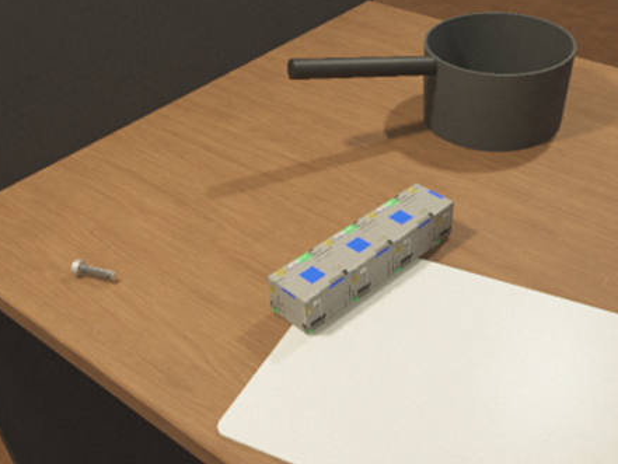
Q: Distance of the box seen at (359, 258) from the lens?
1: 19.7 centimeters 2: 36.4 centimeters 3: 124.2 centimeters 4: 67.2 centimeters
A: 4
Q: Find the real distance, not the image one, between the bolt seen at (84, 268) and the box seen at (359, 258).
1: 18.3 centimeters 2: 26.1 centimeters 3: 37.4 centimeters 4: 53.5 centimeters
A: 2
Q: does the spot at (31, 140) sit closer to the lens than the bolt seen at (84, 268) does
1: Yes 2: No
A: 2
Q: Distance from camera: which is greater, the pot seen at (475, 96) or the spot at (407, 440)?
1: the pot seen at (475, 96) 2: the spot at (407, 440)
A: 1
